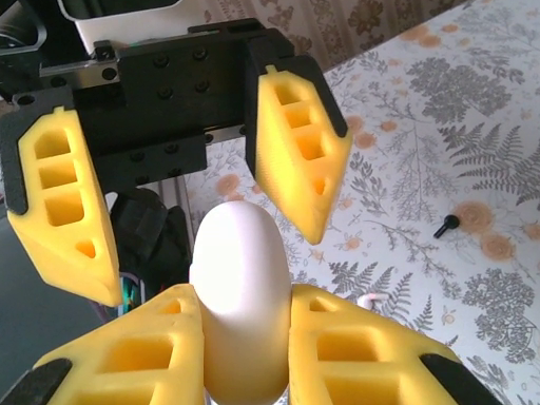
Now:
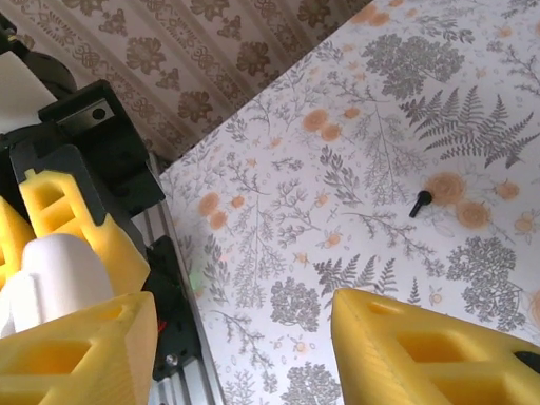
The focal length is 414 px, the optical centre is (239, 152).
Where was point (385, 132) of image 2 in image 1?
[420, 151]
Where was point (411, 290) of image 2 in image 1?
[425, 306]
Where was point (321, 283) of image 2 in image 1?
[334, 282]
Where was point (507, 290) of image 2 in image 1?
[521, 325]
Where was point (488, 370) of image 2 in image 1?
on the gripper
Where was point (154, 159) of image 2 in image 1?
hidden
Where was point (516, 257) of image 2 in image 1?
[534, 296]
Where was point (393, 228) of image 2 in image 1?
[415, 244]
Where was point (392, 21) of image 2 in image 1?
[443, 46]
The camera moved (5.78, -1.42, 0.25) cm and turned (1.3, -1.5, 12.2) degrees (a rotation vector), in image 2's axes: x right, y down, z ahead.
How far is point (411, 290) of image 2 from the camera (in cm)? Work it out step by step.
Same point in image 1: (425, 306)
Lens distortion: small
Corrected for the turn = (425, 306) rotated by (-1.3, 1.5, -12.2) degrees = (470, 274)
Parallax in x = 470 - 411 = 59 px
Pixels from centre = 470 - 239 = 231 px
Depth = (focal length * move right - pixels from centre * move ahead) / parallax = (414 * 5.78 - 231 * 0.25) / 59 = (2392.92 - 57.75) / 59 = 2335.17 / 59 = 39.6 cm
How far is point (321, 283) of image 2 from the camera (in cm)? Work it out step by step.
Same point in image 1: (334, 282)
Lens distortion: small
Corrected for the turn = (334, 282) rotated by (-1.3, 1.5, -12.2) degrees = (373, 269)
Parallax in x = 373 - 321 = 52 px
Pixels from centre = 373 - 239 = 134 px
Depth = (focal length * move right - pixels from centre * move ahead) / parallax = (414 * 5.78 - 134 * 0.25) / 52 = (2392.92 - 33.5) / 52 = 2359.42 / 52 = 45.4 cm
